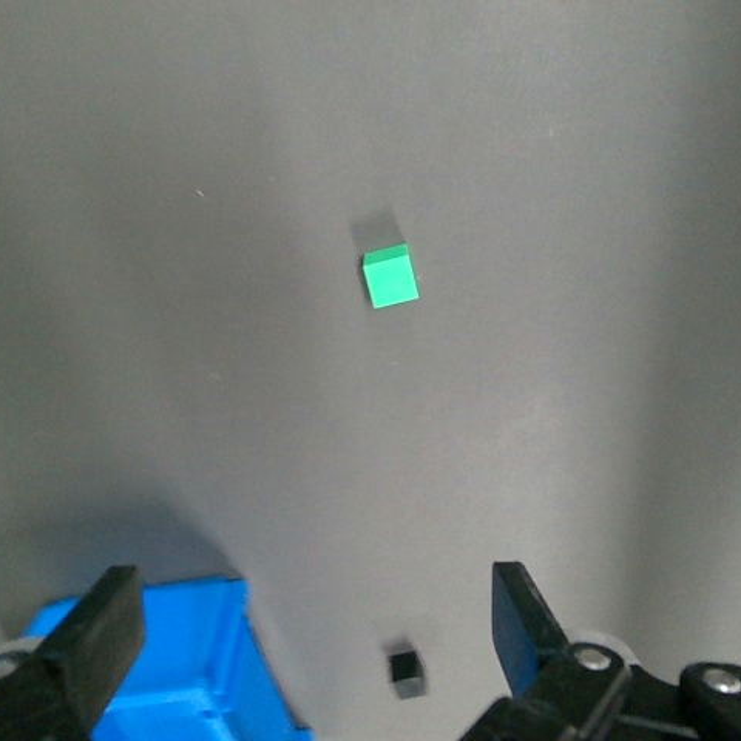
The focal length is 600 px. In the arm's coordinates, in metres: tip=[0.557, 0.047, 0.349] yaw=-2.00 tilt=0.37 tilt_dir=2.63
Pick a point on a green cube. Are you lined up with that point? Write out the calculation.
Green cube: at (391, 278)
Spot straight below the gripper: (356, 258)
Gap right in the image ≈ 0.028 m
Gap up in the image ≈ -0.009 m
Image right, in the arm's axes = (cos(yaw), sin(yaw)) = (cos(-2.00), sin(-2.00)) = (-0.416, -0.909)
Image up, in the arm's axes = (-sin(yaw), cos(yaw)) = (0.909, -0.416)
Move = gap right * image right + gap up * image up = 0.028 * (-0.416, -0.909) + (-0.009) * (0.909, -0.416) = (-0.020, -0.022) m
New position = tip + move = (0.557, 0.047) + (-0.020, -0.022) = (0.537, 0.025) m
Length of the move = sqrt((-0.020)^2 + (-0.022)^2) = 0.030 m
Lined up (within 0.02 m)? 0.030 >= 0.02, so no
